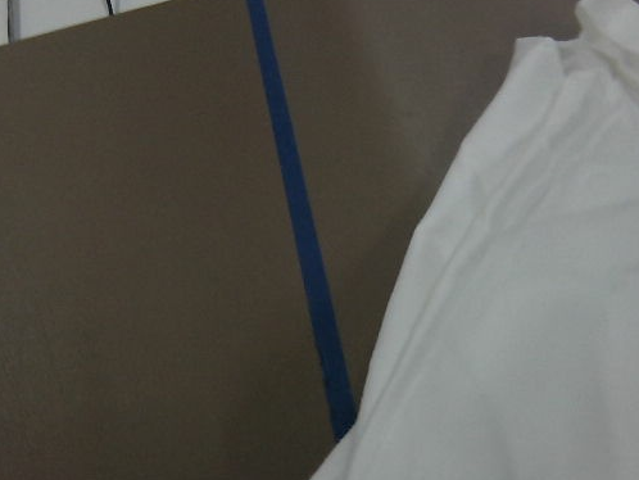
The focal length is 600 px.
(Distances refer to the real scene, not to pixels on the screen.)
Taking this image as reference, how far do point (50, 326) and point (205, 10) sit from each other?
0.204 meters

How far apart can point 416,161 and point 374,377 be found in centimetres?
11.0

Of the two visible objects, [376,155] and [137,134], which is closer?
[376,155]

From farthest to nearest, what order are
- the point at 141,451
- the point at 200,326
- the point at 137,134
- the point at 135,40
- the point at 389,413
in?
the point at 135,40 → the point at 137,134 → the point at 200,326 → the point at 141,451 → the point at 389,413

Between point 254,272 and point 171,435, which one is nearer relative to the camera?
point 171,435

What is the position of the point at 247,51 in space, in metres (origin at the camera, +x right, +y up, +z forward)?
(-0.040, 0.104, 0.336)

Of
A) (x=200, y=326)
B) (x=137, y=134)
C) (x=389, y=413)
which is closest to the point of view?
(x=389, y=413)

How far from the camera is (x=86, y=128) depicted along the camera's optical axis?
0.326 metres

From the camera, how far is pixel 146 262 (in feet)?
0.910

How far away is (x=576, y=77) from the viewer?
0.949ft

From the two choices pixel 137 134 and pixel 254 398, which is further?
pixel 137 134

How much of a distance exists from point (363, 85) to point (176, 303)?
0.145 meters

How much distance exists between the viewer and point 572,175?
0.259 meters

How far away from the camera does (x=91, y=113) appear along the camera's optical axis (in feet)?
1.086

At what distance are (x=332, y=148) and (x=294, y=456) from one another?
14.5 cm

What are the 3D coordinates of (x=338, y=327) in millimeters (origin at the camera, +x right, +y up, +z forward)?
(8, -36, 246)

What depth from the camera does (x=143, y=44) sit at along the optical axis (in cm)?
35.3

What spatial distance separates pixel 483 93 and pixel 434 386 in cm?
15.2

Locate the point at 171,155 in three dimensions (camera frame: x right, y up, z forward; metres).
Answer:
(-0.076, 0.043, 0.307)

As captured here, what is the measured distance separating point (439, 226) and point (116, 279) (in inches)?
5.83

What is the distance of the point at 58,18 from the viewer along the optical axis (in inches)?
21.80

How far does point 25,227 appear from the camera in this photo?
0.981ft

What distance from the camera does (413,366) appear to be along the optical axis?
222 mm
